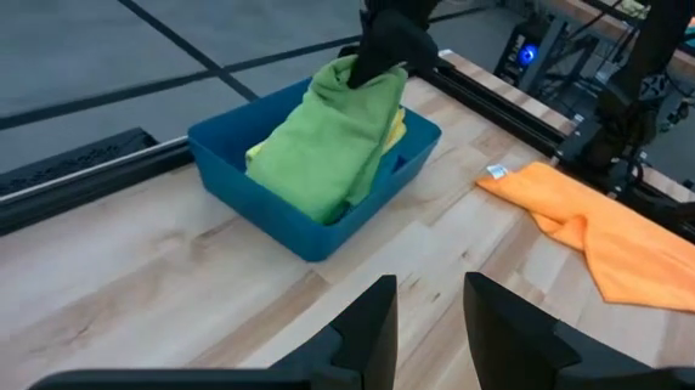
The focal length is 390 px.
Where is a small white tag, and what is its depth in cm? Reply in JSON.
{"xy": [498, 170], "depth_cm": 56.9}
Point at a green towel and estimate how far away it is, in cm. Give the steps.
Location: (314, 164)
Edges: (300, 106), (379, 158)
Apparent span = √((379 − 300)² + (158 − 106)²) = 95 px
Actual span ≈ 10.5 cm
Depth = focal length × actual span ÷ apparent span = 390 × 10.5 ÷ 95 = 43.1 cm
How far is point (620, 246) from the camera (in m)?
0.535
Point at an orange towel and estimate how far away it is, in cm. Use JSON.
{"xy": [651, 271], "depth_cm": 52.5}
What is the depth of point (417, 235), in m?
0.469
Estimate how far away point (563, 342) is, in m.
0.066
